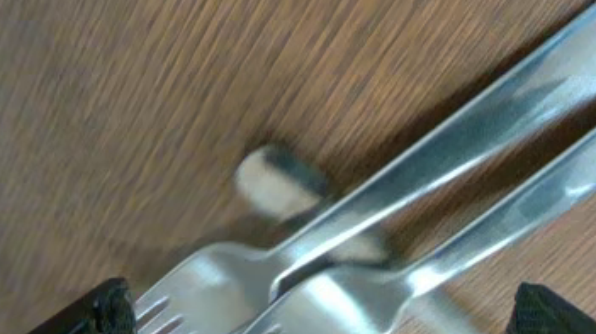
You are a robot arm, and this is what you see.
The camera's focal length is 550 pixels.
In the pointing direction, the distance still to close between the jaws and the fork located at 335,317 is 4.1 centimetres.
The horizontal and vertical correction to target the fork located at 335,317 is 0.4 centimetres to the right and 4.4 centimetres down.
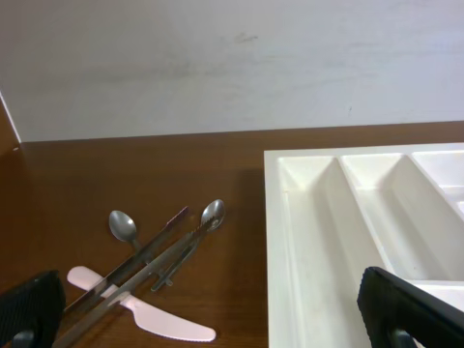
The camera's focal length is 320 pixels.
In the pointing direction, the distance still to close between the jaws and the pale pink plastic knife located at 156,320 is 11.9 centimetres.
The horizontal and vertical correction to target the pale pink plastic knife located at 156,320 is 5.1 centimetres to the left and 16.3 centimetres down.
